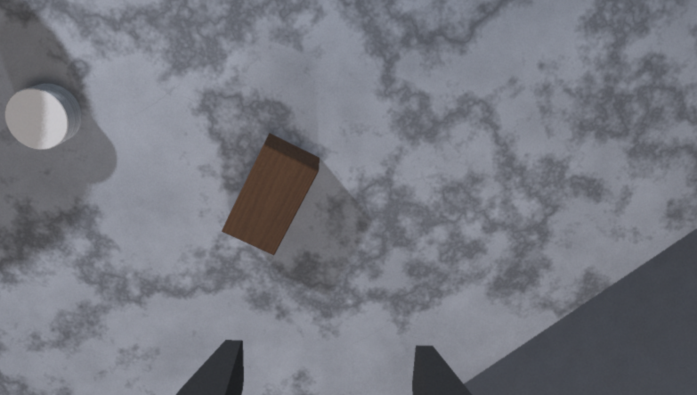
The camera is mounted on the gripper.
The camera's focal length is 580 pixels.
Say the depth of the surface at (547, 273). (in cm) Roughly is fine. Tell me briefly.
41 cm or so.
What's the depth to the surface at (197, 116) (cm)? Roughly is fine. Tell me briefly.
Roughly 37 cm from the viewpoint.
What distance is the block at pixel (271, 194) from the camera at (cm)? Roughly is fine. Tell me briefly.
It's about 35 cm away.
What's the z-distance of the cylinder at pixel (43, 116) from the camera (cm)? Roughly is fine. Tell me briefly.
It's 34 cm away.
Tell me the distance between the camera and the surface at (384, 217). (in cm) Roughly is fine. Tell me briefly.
39 cm.
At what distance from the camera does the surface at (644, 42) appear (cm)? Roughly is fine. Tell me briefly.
That's 36 cm.
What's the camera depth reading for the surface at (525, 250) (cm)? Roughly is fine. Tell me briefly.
About 41 cm.
